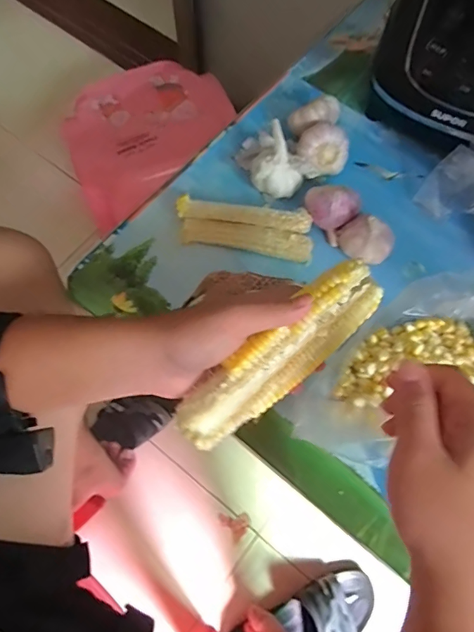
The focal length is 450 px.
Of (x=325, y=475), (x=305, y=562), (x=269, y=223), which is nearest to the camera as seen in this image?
(x=325, y=475)

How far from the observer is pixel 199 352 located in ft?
0.965

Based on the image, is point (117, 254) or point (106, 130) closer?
point (117, 254)

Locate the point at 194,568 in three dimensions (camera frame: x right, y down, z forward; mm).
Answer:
(-77, 454, 815)

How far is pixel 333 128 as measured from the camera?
0.472 metres

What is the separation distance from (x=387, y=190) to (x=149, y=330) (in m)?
0.335

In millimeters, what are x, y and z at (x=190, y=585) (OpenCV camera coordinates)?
(-83, 480, 806)

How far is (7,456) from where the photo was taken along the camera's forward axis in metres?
0.314

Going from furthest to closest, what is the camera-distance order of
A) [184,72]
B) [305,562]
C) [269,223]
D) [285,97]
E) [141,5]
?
[141,5] > [184,72] > [305,562] > [285,97] > [269,223]

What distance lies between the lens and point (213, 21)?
3.054 ft

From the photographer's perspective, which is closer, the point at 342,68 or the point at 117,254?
the point at 117,254

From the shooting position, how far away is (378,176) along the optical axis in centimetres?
50.9

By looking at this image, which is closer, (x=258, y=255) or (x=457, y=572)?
(x=457, y=572)

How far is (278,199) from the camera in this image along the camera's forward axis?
49.1cm

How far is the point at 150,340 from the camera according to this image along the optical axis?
29.8 cm

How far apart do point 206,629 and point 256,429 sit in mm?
566

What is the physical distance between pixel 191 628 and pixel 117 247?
653 mm

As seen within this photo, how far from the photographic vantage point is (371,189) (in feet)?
1.639

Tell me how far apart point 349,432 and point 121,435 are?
1.804ft

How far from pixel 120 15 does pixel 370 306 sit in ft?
4.841

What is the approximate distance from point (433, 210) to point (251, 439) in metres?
0.305

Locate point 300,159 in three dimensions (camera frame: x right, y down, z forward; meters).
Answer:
(0.065, -0.161, 0.466)

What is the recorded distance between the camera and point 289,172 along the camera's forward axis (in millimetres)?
468
